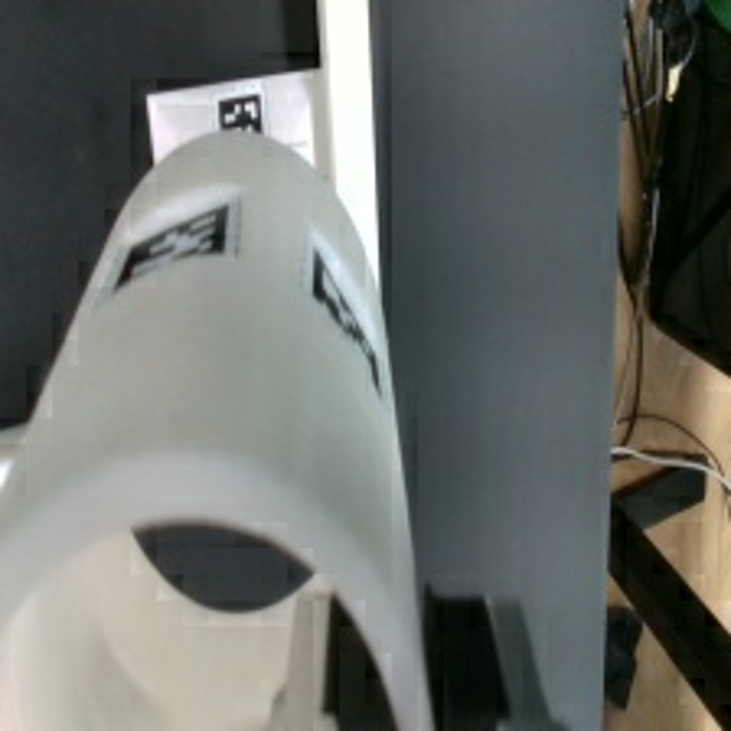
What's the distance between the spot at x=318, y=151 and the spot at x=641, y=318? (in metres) They're about 1.205 m apart.
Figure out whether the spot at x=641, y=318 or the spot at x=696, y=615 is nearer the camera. That would be the spot at x=696, y=615.
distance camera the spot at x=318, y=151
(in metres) The depth is 0.264 m.
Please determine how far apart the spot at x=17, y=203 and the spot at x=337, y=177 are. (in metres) I'd say 0.156 m.
